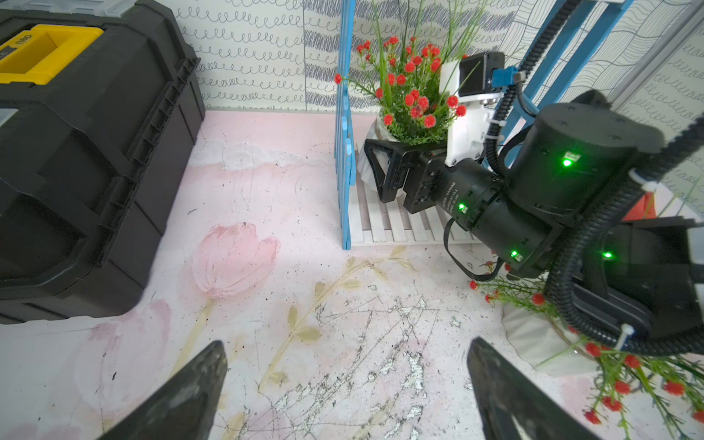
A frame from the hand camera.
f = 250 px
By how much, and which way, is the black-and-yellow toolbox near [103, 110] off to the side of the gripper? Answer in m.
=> For the black-and-yellow toolbox near [103, 110]: 0.244 m to the left.
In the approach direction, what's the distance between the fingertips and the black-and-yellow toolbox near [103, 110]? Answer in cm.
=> The black-and-yellow toolbox near [103, 110] is 20.2 cm ahead.
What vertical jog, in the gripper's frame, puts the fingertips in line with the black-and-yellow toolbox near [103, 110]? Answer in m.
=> The up/down move of the end effector in its own frame that lines it up with the black-and-yellow toolbox near [103, 110] is 0.063 m up.
